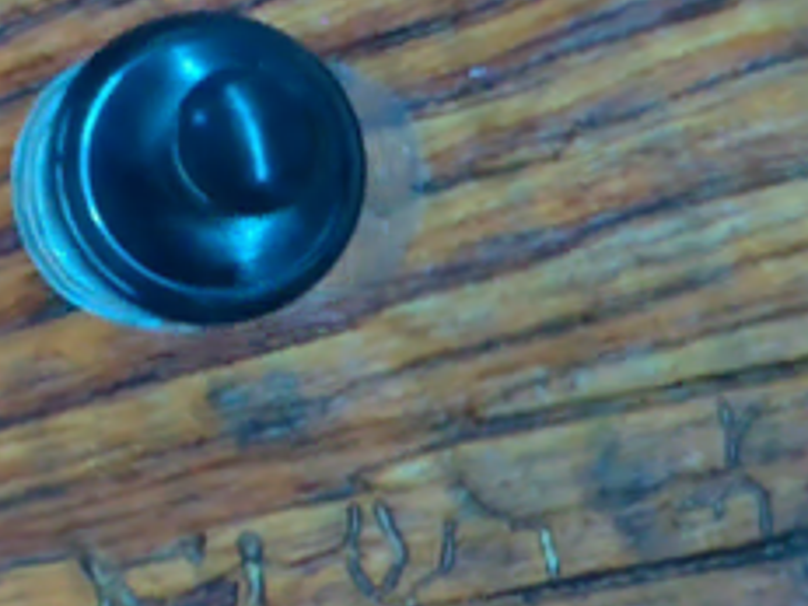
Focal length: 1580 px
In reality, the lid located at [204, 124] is 6.0 cm wide.
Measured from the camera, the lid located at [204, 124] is 28.2 cm away.
